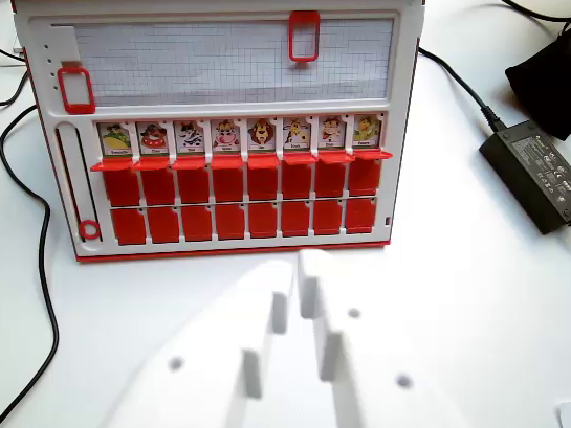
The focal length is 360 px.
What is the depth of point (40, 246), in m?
0.35
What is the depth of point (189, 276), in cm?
34.9
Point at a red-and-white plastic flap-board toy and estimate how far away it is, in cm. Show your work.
Position in the image: (219, 118)
Edge pixels: (42, 123), (405, 123)
Span in the image = 405 - 42 = 363 px
True span ≈ 30.2 cm
Depth = focal length · true span / span in the image = 360 · 30.2 / 363 = 30.0 cm
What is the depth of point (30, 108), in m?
0.42
